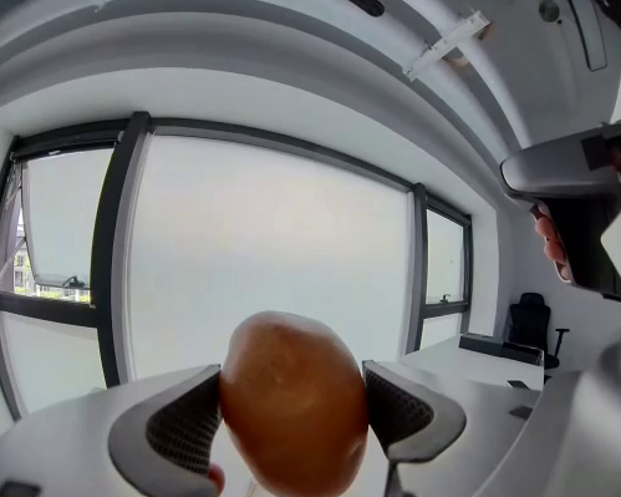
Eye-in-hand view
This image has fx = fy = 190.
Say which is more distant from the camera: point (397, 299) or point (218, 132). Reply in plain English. It's point (397, 299).
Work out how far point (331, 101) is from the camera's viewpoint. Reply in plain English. About 24.7 in.
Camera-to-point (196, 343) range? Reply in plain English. Looks like 25.1 in.
